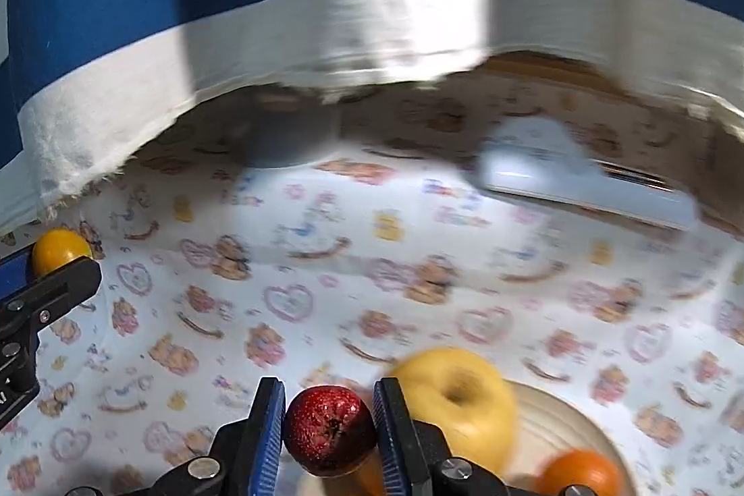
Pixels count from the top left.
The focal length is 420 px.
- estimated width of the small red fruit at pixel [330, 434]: 3 cm
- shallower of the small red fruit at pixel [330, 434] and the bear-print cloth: the small red fruit
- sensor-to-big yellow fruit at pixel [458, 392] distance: 19 cm
